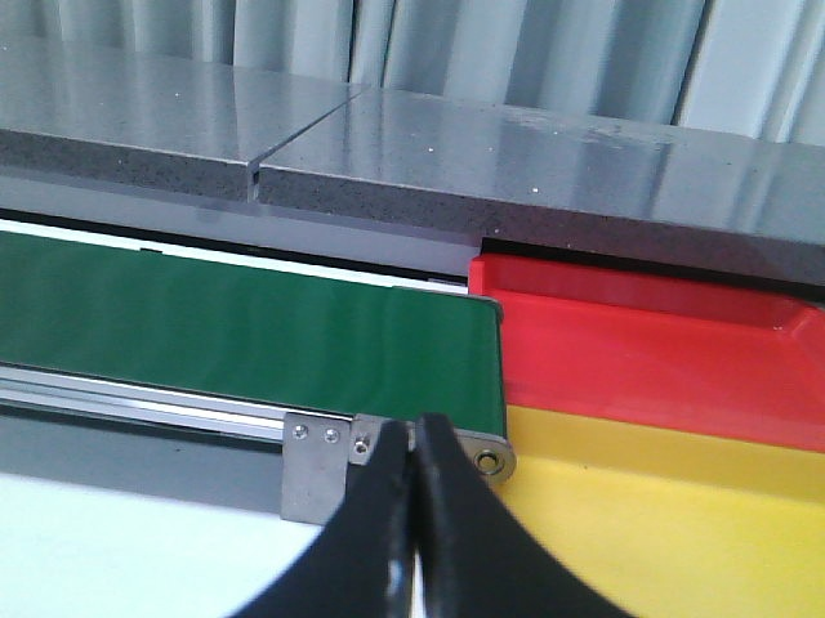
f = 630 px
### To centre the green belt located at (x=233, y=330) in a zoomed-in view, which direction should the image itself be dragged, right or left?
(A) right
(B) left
A

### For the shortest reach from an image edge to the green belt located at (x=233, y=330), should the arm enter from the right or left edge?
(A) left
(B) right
A

